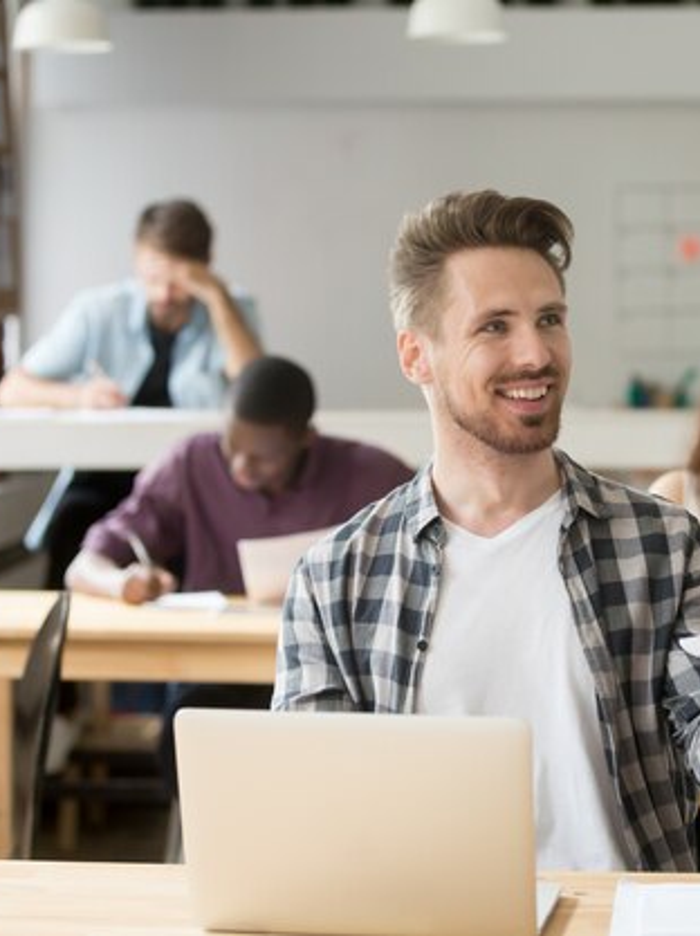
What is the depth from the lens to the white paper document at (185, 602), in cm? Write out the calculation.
Edge pixels: (154, 602), (228, 602)
True size across the line of sight: about 16.8 cm
Size in the image = 228 - 154 = 74 px
Focal length: about 2060 px
Distance from the camera = focal length * true size / size in the image = 2060 * 16.8 / 74 = 467.7 cm
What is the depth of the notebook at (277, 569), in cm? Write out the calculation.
Edge pixels: (248, 600), (333, 528)
True size across the line of sight: about 24.2 cm
Size in the image = sqrt((333 - 248)^2 + (600 - 528)^2) = 111 px
Distance from the camera = focal length * true size / size in the image = 2060 * 24.2 / 111 = 449.1 cm
